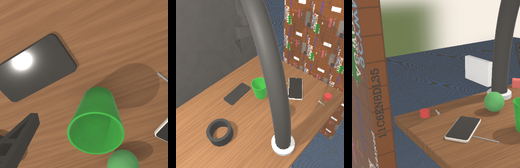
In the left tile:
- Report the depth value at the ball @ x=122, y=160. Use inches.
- 13.2 inches
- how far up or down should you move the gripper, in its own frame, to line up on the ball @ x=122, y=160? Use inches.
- 8.7 inches down
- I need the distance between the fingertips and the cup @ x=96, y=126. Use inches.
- 8.0 inches
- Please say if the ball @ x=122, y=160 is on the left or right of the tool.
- right
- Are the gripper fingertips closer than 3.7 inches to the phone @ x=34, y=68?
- no
